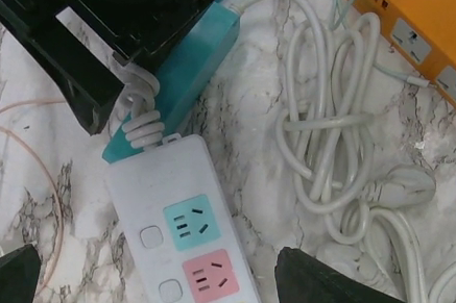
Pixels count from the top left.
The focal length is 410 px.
Operator: If I tell the robot to shift its gripper leftward in the camera frame, will that help it reach the orange power strip?
Robot: no
Operator: Tracing a straight line with your finger from the teal plug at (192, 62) toward the orange power strip, do you move right or left?
Robot: right
